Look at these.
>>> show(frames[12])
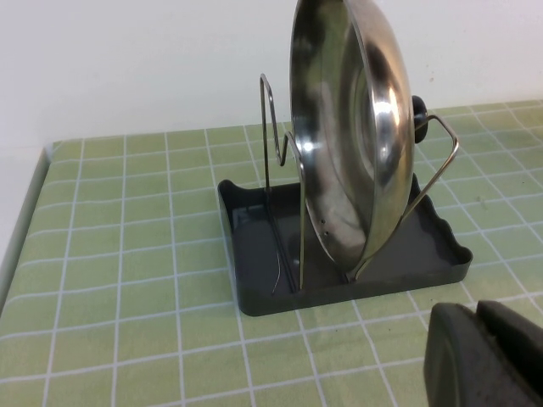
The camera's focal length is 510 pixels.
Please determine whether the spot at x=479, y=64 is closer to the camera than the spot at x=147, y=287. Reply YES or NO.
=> NO
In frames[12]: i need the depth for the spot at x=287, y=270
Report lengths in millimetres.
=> 465 millimetres
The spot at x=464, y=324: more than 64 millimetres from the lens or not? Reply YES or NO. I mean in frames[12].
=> YES
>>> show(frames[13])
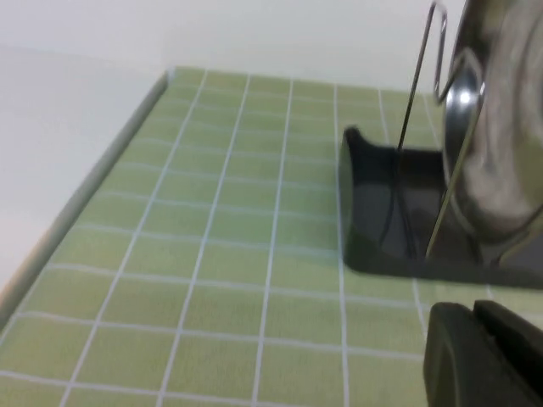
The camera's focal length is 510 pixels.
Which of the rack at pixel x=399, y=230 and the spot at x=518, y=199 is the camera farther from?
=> The rack at pixel x=399, y=230
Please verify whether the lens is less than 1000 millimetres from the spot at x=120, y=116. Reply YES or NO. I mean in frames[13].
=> YES
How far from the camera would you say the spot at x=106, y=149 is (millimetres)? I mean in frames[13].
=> 451 millimetres
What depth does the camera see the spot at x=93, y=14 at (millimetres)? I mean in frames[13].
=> 573 millimetres
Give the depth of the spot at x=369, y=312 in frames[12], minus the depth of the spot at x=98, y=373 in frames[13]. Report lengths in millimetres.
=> 148 millimetres
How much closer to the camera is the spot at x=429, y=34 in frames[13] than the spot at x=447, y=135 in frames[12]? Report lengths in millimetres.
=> 97 millimetres
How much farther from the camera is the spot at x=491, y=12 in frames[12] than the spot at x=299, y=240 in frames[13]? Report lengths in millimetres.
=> 238 millimetres
